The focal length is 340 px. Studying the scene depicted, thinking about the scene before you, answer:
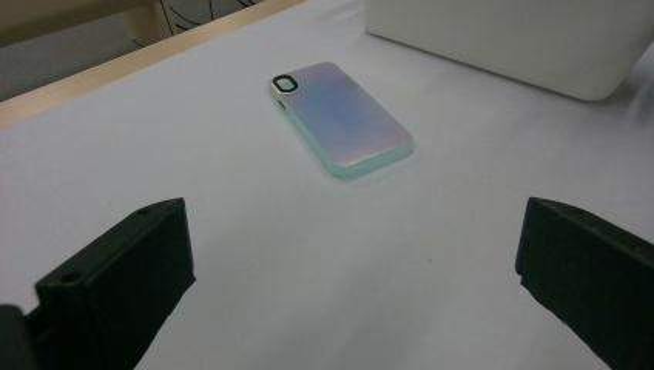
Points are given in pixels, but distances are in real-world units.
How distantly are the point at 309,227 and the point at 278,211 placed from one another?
0.025 metres

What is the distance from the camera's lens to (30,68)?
5.661ft

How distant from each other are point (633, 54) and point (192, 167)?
1.183 feet

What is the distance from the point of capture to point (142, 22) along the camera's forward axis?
66.63 inches

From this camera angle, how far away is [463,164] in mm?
261

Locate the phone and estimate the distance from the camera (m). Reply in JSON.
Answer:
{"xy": [343, 117], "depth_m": 0.292}

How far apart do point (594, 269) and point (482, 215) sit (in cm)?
17.4

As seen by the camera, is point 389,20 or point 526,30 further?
point 389,20

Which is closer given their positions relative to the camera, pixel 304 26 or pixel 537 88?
pixel 537 88

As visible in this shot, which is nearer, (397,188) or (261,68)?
(397,188)

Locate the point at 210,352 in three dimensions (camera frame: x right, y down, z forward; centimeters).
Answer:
(-5.9, 8.5, 17.0)

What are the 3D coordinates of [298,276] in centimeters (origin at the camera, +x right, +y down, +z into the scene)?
(-1.7, 5.4, 19.9)

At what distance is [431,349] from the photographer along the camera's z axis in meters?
0.171

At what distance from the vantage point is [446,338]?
17.4 cm

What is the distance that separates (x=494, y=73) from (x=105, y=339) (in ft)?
1.263

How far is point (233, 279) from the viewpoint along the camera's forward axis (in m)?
0.198

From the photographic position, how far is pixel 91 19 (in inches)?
52.87

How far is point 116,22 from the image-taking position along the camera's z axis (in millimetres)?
2133
